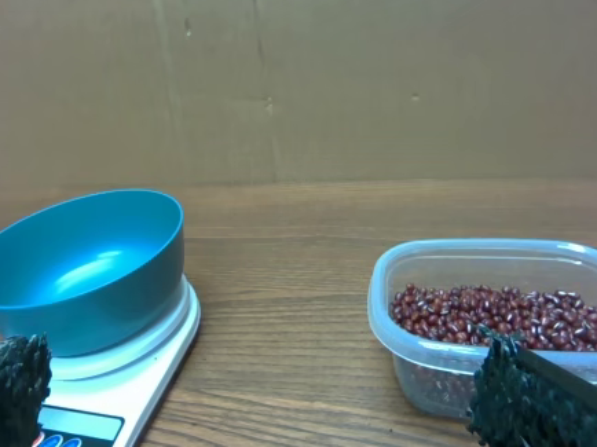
Prompt: To get the white scale near x=109, y=385 centred in the shot as soon as possible, should the camera turn right or left?
Response: left

Prompt: Suppose the image is cut in two down the middle and only the left piece is saved. Is the part of the white scale near x=109, y=385 in the saved piece?
Response: yes

